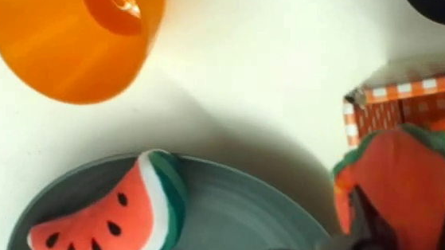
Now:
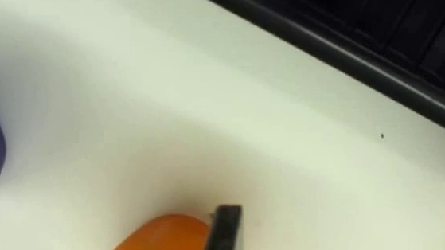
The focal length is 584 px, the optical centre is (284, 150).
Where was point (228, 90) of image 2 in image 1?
out of view
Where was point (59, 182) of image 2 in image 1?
out of view
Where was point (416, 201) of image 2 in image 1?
[335, 25]
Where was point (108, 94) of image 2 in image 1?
out of view
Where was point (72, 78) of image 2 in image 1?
out of view
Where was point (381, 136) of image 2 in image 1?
out of view
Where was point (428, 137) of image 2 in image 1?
out of view
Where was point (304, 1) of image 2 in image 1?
out of view
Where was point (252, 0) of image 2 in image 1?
out of view
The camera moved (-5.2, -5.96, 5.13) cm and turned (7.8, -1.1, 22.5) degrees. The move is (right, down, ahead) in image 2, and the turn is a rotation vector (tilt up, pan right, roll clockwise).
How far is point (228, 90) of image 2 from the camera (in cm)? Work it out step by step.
Same point in image 1: out of view, so can't triangulate
Depth by eye ≈ 27.5 cm
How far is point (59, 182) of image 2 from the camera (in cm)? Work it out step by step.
Same point in image 1: out of view, so can't triangulate
Depth by eye ≈ 28.8 cm
